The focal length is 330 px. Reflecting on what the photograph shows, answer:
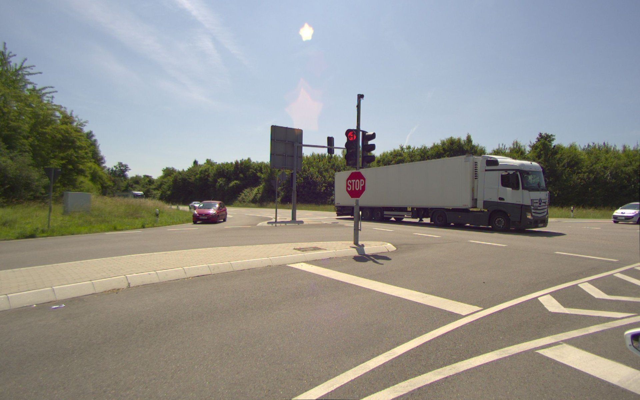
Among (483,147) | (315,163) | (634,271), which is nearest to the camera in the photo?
(634,271)

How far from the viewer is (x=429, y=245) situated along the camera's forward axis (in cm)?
1090

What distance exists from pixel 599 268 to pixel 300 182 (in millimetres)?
55813

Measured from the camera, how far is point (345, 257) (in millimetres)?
8573

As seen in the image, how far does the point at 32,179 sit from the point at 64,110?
5.92 meters

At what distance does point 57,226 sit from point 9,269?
32.1 ft

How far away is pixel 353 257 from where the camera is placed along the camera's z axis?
8501 millimetres

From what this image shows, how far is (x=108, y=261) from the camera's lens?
6.81m

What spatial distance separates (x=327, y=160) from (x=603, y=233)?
52.4m

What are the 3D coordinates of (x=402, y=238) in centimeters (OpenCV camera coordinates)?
(308, 135, 1259)

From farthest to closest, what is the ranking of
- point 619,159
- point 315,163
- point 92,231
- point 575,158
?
point 315,163 → point 575,158 → point 619,159 → point 92,231

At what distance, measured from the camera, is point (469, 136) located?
5843 centimetres

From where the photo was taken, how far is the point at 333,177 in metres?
29.7

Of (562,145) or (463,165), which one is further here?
(562,145)

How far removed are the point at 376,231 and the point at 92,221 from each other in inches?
546

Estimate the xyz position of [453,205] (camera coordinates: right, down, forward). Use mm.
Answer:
(7630, 145, 19173)

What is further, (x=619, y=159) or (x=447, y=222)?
(x=619, y=159)

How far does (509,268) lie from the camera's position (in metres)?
7.40

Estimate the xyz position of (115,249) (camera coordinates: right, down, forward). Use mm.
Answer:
(-5866, 1288, 9320)

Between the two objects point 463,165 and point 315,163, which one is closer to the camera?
point 463,165

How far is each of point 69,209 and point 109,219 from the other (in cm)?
386

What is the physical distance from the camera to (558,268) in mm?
7265

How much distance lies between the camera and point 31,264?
670 cm
